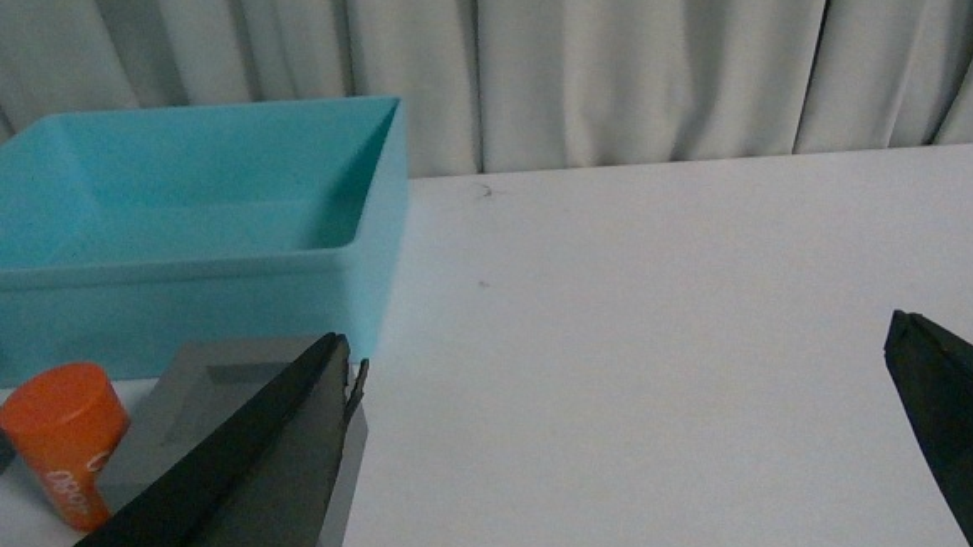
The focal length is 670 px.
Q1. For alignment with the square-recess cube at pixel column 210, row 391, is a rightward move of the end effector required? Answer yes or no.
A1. No

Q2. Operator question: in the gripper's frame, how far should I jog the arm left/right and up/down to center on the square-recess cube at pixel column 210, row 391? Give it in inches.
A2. 7.1 inches to the left and 7.7 inches down

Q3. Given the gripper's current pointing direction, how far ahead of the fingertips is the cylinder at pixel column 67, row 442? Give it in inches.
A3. 5.5 inches

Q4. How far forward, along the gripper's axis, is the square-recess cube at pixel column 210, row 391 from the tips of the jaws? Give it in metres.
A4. 0.171 metres

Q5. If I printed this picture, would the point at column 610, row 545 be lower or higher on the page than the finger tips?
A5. Lower

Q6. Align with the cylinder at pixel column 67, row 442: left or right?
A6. Left

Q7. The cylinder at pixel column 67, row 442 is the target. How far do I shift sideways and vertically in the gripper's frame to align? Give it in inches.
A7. 9.3 inches to the left and 7.7 inches down

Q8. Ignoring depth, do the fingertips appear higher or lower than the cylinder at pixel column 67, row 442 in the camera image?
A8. Higher

